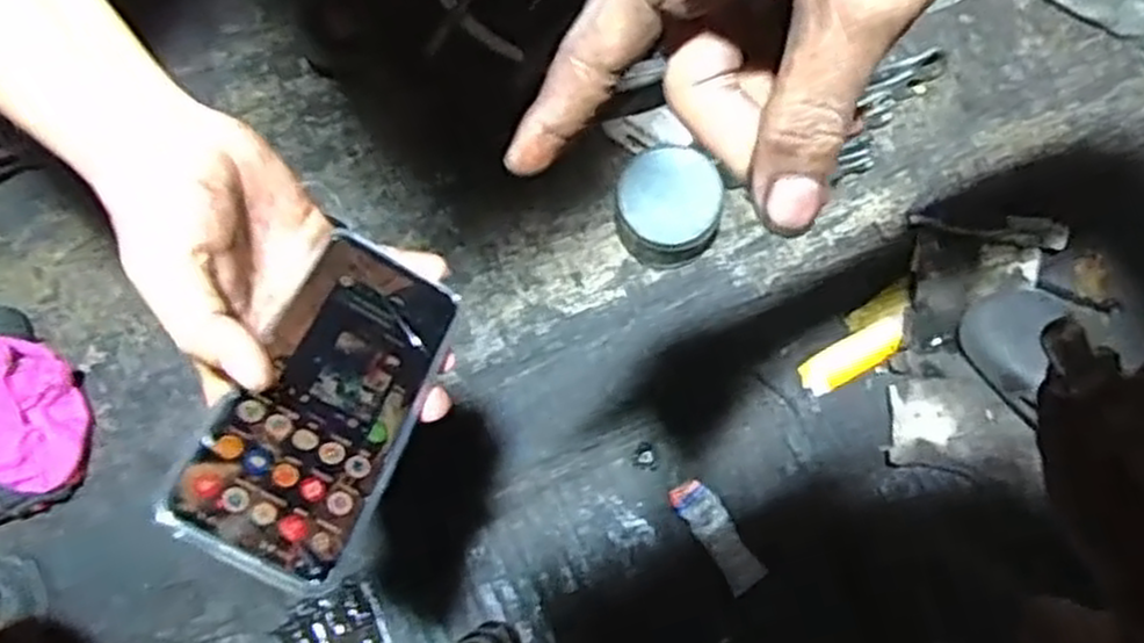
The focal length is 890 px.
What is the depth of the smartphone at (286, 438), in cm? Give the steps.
Edges: (400, 264), (232, 566)
Real span across the view ≈ 15.2 cm
Span in pixels = sqrt((400 - 232)^2 + (566 - 264)^2) = 346 px
Depth = focal length * real span / span in pixels = 890 * 15.2 / 346 = 39.1 cm
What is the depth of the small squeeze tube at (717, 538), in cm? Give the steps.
Edges: (682, 483), (752, 586)
Real span across the view ≈ 13.1 cm
Span in pixels = sqrt((752 - 682)^2 + (586 - 483)^2) = 125 px
Depth = focal length * real span / span in pixels = 890 * 13.1 / 125 = 93.3 cm
